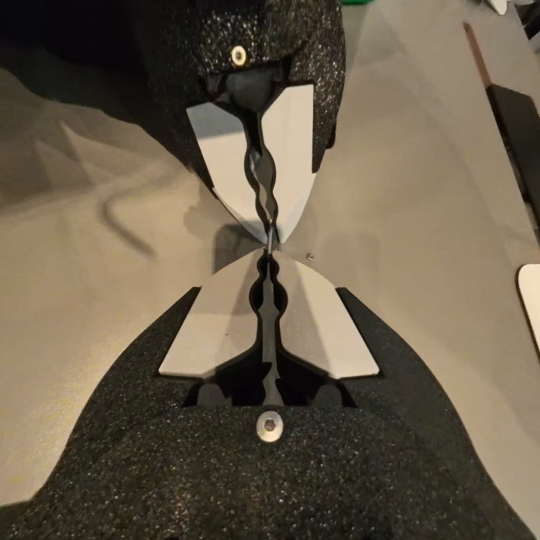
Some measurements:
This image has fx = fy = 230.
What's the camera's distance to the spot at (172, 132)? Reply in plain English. Around 11.9 cm.
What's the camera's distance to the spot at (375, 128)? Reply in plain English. Around 24.2 cm.
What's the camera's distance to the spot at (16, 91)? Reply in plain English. Around 15.1 cm.
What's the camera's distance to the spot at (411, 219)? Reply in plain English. Around 22.6 cm.
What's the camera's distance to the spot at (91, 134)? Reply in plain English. Around 15.8 cm.
